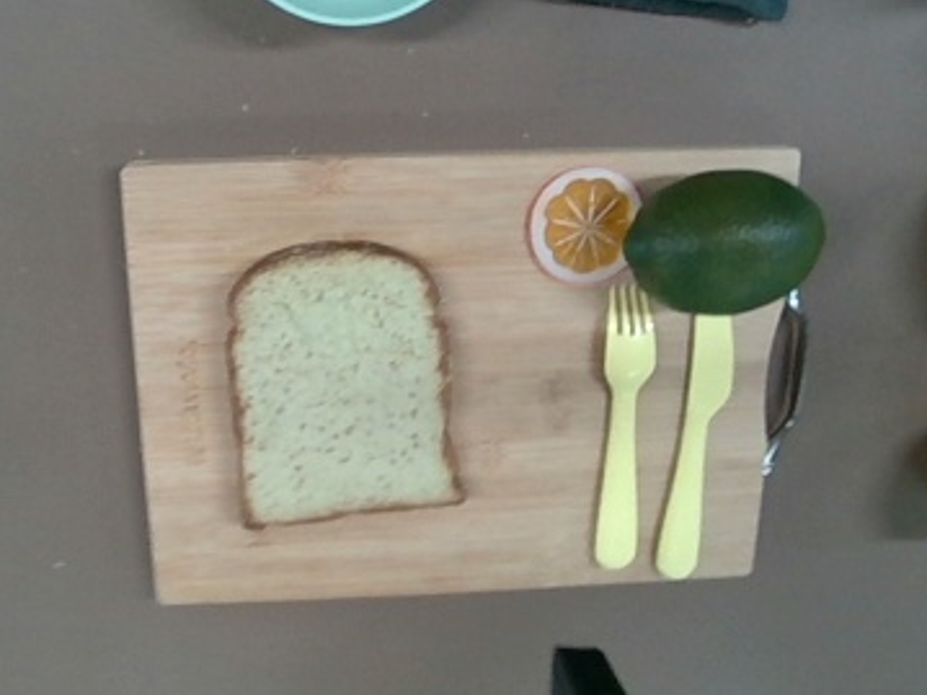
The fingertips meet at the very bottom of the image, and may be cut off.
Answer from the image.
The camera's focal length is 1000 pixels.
Question: Give the straight-line distance between the green avocado and the tool tip. A rough figure will do. Tell me briefly.
Answer: 34 centimetres in a straight line.

Question: In image space from the wrist cam, does the gripper go up or down toward the cutting board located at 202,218? Tell me briefly.
Answer: Needs to go up.

Question: What is the distance that the fingertips are from the orange slice located at 587,210? A rough figure will do. Tell me briefly.
Answer: 36 centimetres away.

Question: What about the bread slice located at 339,368, within 50 centimetres of the jaw tips?
Answer: Yes

Question: The gripper needs to line up with the cutting board; what side-to-side move does that take? A rough figure will do. Tell me briefly.
Answer: 5 centimetres to the left.

